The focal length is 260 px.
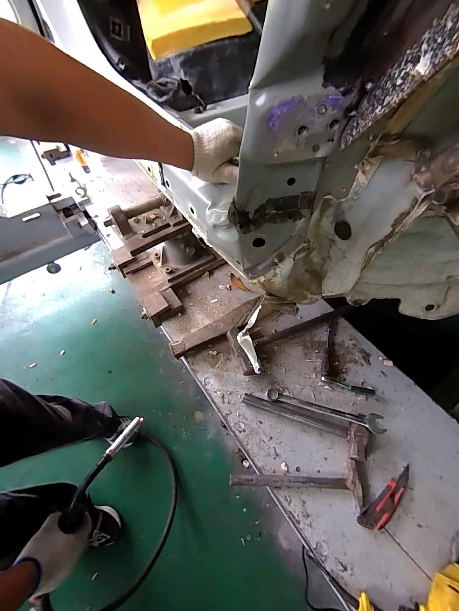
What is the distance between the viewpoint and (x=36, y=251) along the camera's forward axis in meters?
1.219

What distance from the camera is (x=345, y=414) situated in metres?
0.667

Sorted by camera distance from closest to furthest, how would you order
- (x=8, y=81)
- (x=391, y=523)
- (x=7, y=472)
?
(x=8, y=81) < (x=391, y=523) < (x=7, y=472)

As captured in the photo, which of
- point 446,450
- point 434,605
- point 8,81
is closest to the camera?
point 8,81

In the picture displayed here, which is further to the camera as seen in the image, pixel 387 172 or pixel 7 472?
pixel 7 472

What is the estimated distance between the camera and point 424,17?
0.166 meters

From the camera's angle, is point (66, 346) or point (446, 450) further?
point (66, 346)

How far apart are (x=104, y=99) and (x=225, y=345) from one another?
632 mm

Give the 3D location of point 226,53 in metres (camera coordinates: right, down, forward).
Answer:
(-0.008, -0.702, 0.723)

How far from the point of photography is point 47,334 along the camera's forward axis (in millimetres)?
1409

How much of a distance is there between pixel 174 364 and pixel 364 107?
1.250 metres

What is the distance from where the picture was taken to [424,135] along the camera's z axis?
0.820 ft

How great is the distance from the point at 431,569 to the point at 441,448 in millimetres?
251

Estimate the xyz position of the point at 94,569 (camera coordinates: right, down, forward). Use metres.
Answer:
(-0.493, 0.969, 0.951)

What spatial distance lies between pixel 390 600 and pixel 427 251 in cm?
67.3

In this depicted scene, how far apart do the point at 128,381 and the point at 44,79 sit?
122.0cm

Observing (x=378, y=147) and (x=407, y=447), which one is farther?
(x=407, y=447)

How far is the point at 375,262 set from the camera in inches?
16.19

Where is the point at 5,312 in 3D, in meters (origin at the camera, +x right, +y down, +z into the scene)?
(-1.274, 0.039, 1.480)

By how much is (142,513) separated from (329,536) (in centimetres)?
75.0

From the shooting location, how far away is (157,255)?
0.923 meters

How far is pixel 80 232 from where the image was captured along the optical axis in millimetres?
1287

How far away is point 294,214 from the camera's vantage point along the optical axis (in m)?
0.355
